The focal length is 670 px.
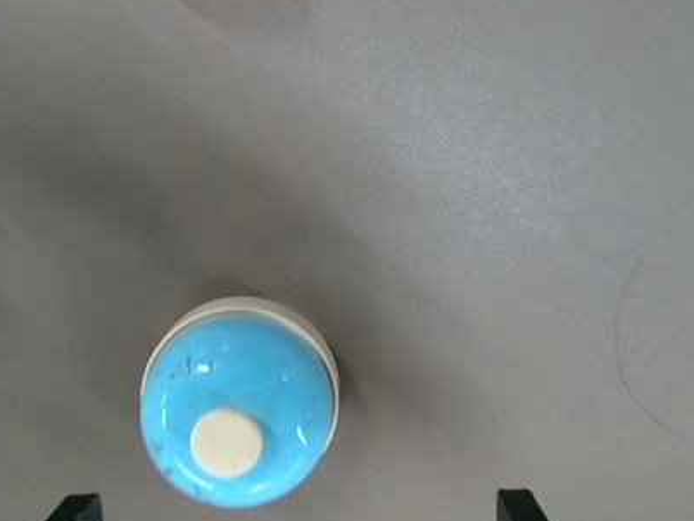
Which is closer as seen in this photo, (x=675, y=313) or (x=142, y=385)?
(x=142, y=385)

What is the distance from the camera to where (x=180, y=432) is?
0.621 feet

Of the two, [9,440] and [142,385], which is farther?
[9,440]

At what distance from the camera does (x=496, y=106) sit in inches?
8.33

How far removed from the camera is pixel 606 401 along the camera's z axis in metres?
0.23

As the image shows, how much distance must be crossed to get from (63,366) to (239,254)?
0.07 m

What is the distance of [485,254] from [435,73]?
60mm

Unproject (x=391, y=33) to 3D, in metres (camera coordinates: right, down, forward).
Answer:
(0.014, -0.070, 0.207)

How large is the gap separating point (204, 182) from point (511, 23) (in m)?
0.11

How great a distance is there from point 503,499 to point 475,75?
12.9 centimetres

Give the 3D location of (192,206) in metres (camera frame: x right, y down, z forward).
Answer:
(-0.050, -0.017, 0.215)

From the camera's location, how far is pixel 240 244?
0.22 metres

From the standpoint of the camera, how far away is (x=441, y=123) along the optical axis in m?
0.21

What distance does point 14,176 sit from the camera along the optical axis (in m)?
0.21

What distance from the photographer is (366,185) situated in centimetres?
21.5

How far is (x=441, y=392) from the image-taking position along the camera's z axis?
0.23m

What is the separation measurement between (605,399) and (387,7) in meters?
0.15

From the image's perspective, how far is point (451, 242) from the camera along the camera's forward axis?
0.22 meters

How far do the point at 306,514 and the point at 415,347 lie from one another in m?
0.07

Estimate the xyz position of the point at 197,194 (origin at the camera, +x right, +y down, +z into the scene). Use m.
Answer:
(-0.048, -0.021, 0.214)
